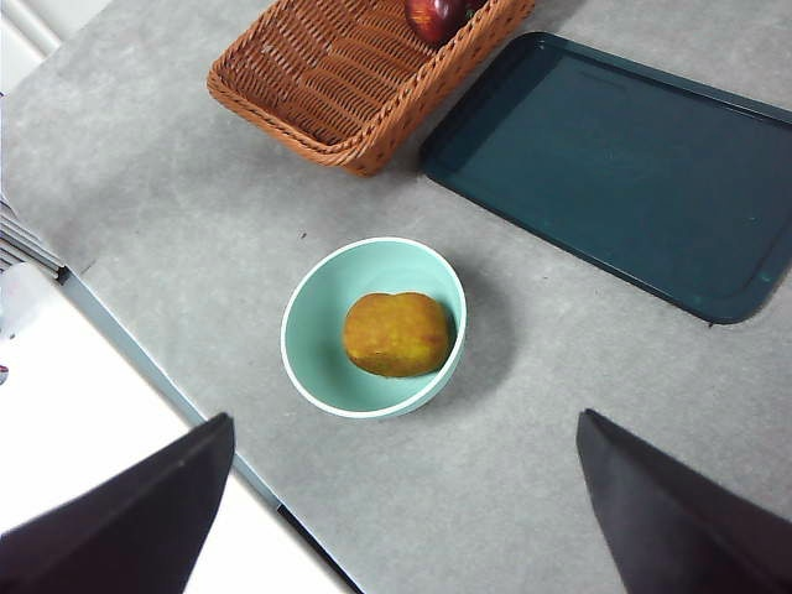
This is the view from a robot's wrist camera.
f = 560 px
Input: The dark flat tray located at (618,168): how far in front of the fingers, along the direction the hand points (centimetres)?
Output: The forward distance from the fingertips along the tool axis to the dark flat tray located at (618,168) is 30.0 centimetres.
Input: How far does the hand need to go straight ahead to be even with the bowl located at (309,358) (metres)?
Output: The axial distance from the jaws to the bowl located at (309,358) is 0.217 metres.
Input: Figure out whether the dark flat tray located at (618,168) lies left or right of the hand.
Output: In the photo, the dark flat tray located at (618,168) is found to the right of the gripper.
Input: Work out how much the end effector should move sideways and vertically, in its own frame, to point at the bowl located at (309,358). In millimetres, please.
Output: To line the gripper up with the bowl located at (309,358) in its own frame, it should move 62 millimetres left and 96 millimetres down.
